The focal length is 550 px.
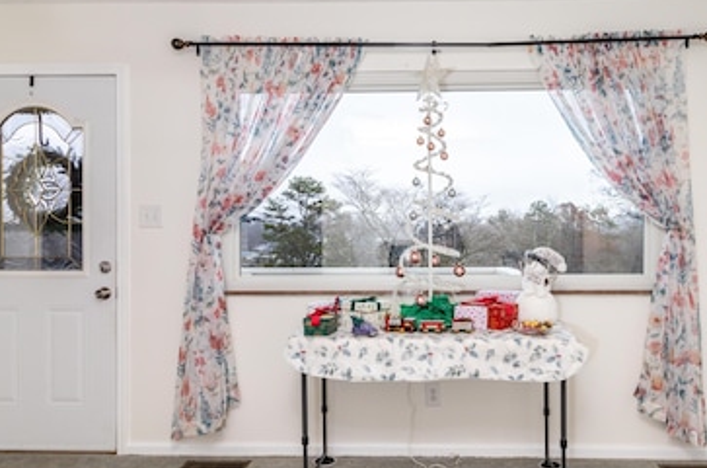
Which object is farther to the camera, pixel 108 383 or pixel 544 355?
pixel 108 383

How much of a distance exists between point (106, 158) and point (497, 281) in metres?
2.29

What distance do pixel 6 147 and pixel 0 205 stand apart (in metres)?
0.33

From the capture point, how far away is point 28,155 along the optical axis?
328 cm

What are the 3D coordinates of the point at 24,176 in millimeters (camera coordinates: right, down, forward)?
(-1836, -313, 3284)

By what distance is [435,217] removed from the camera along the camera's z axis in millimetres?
3029

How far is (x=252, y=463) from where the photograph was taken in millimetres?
2983

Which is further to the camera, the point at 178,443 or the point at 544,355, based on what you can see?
the point at 178,443

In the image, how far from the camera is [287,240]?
320cm

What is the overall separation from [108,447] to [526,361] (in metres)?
2.37

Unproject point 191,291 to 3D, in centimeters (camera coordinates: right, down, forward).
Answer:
(-87, 32, 307)

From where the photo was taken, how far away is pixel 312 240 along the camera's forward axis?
319 centimetres

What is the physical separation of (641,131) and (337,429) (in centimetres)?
232

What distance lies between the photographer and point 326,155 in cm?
317

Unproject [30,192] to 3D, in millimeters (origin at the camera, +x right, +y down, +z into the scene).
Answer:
(-1806, -226, 3280)

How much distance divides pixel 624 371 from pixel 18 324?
3392 mm

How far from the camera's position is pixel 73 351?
3198 millimetres

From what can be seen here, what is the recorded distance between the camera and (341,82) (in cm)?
305

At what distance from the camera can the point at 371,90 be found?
3162mm

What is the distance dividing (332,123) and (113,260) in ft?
4.73
